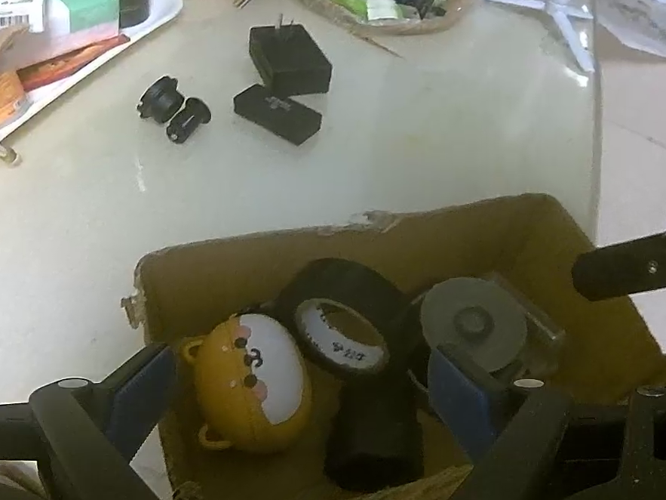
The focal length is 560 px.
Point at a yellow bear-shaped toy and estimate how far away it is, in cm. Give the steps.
Location: (251, 378)
Endpoints: (197, 395), (307, 374)
Span in pixels = √((307 − 197)² + (395 − 374)²) = 112 px
Real span ≈ 5.1 cm
Distance = focal length × real span / span in pixels = 560 × 5.1 / 112 = 25.5 cm
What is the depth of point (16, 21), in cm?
39.2
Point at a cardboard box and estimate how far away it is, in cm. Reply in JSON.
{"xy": [527, 238], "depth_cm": 32.0}
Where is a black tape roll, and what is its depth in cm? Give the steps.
Location: (335, 286)
Endpoints: (295, 277), (403, 360)
Span in pixels = √((403 − 295)² + (360 − 277)²) = 136 px
Real span ≈ 6.7 cm
Distance = focal length × real span / span in pixels = 560 × 6.7 / 136 = 27.6 cm
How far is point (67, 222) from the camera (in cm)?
35.9
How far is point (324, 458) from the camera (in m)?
0.25
